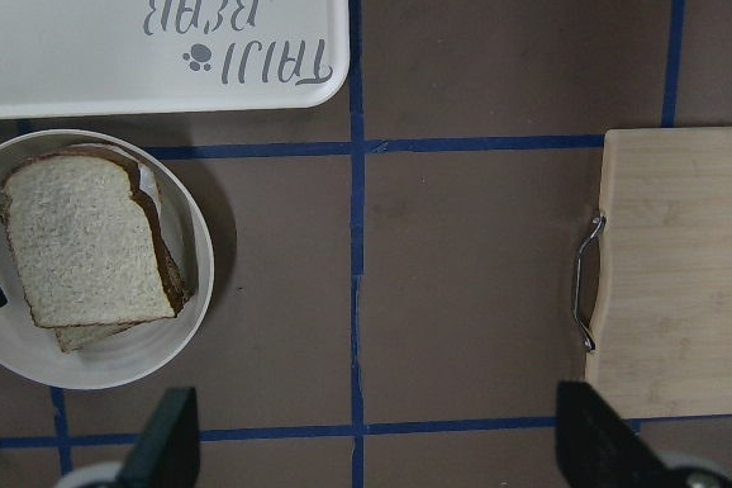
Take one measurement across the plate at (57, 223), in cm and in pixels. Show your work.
Actual size ≈ 19.8 cm
Edge pixels: (11, 141), (143, 375)
Apparent size = √((143 − 11)² + (375 − 141)²) = 269 px
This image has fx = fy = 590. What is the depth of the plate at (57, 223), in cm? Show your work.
Distance from the camera = focal length × actual size / apparent size = 590 × 19.8 / 269 = 43.4 cm
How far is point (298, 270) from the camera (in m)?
0.47
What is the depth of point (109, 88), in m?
0.43
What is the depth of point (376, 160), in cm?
44.8
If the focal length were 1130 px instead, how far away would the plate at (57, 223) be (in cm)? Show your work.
Distance from the camera = focal length × actual size / apparent size = 1130 × 19.8 / 269 = 83.2 cm
